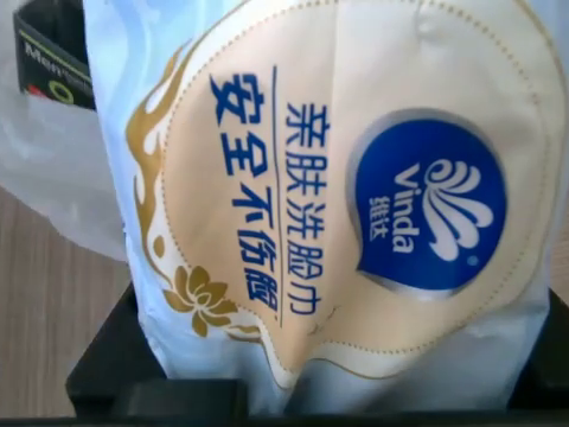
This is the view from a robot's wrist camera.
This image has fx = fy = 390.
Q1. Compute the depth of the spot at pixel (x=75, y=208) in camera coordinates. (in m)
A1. 0.229

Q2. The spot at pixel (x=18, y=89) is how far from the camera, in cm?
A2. 20.4

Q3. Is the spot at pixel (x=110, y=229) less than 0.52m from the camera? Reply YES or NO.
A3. YES

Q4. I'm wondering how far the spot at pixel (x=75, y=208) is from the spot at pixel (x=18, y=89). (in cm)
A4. 7.0

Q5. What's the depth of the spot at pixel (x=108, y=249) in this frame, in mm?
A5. 263

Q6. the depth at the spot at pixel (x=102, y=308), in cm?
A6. 26.0

